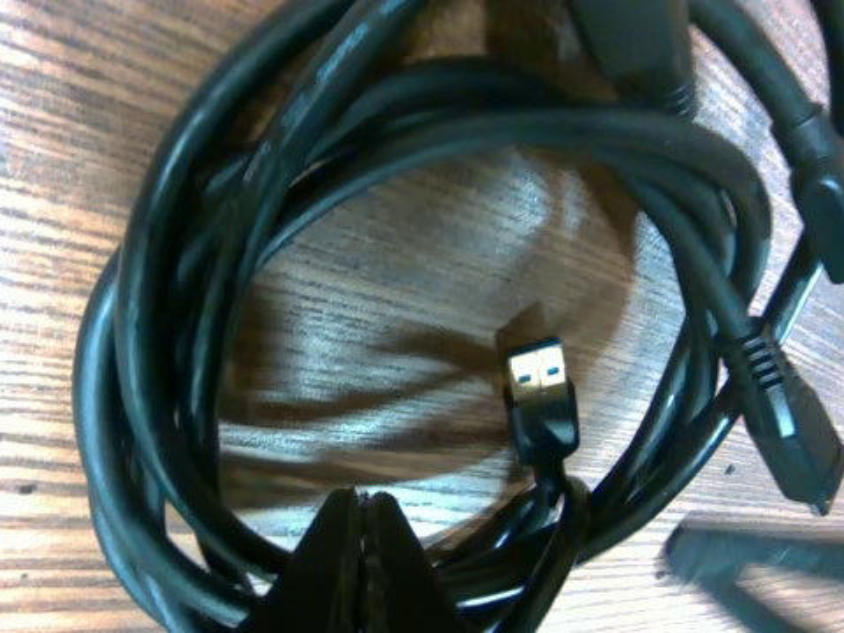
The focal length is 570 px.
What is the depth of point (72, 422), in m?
0.089
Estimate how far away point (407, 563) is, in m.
0.068
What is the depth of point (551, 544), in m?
0.110
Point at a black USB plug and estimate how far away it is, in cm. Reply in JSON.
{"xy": [792, 428], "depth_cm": 10.7}
